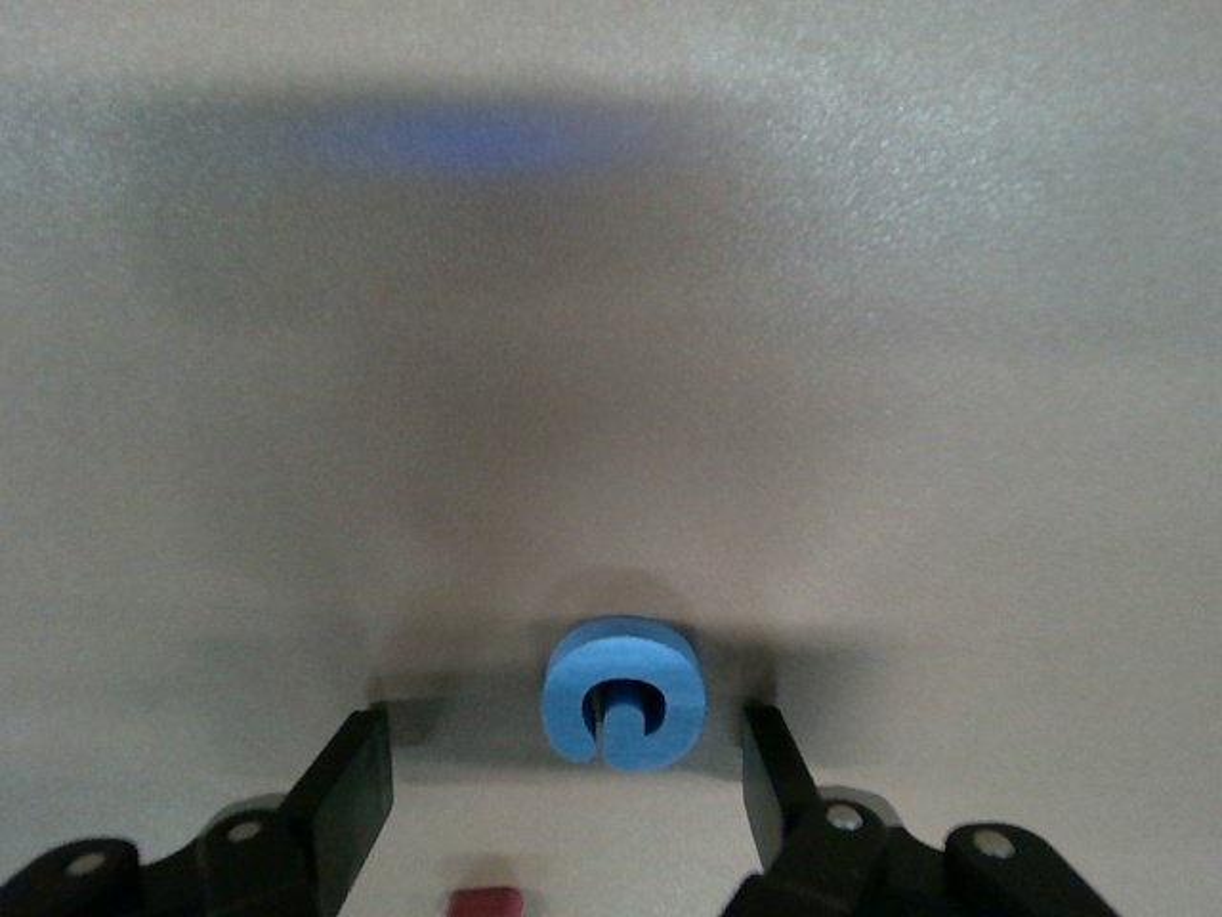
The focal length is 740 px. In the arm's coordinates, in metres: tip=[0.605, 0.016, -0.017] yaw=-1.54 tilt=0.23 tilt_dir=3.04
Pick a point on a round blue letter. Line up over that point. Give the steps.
Round blue letter: at (625, 694)
Going straight down, the gripper lands at: (566, 730)
Gap right in the image ≈ 0.013 m
Gap up in the image ≈ 0.024 m
Image right, in the arm's axes = (cos(yaw), sin(yaw)) = (cos(-1.54), sin(-1.54)) = (0.031, -1.000)
Image up, in the arm's axes = (-sin(yaw), cos(yaw)) = (1.000, 0.031)
Move = gap right · image right + gap up · image up = 0.013 · (0.031, -1.000) + 0.024 · (1.000, 0.031) = (0.024, -0.012) m
Target = tip + move = (0.605, 0.016) + (0.024, -0.012) = (0.629, 0.004) m
Length of the move = √(0.024² + (-0.012)²) = 0.027 m
Lined up to begin with (within 0.02 m)? 0.027 ≥ 0.02, so no
